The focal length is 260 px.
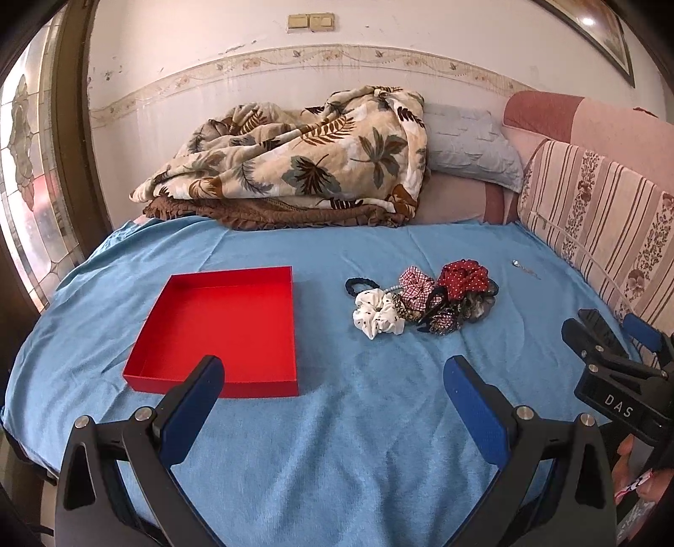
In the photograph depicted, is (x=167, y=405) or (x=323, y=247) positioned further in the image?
(x=323, y=247)

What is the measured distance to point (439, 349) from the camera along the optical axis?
0.341m

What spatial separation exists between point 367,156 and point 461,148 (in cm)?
28.6

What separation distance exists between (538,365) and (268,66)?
1.129 metres

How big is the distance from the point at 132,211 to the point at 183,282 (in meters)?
0.932

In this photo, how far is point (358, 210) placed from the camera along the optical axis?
0.661 meters

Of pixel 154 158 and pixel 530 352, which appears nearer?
pixel 530 352

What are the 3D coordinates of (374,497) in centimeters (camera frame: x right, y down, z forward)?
(3.7, 20.3, 18.0)

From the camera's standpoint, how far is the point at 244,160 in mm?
620

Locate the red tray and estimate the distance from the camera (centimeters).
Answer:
(219, 324), 36.9 centimeters

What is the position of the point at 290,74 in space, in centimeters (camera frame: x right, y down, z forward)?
(-15.8, -74.3, 69.5)

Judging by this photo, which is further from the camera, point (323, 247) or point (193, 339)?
point (323, 247)

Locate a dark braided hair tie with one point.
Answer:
[358,287]

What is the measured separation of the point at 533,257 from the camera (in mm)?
545

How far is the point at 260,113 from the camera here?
0.718m

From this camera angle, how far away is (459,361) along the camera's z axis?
0.316ft

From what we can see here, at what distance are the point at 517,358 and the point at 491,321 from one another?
85 mm

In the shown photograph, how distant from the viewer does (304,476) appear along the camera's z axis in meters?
0.199

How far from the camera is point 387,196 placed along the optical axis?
26.71 inches
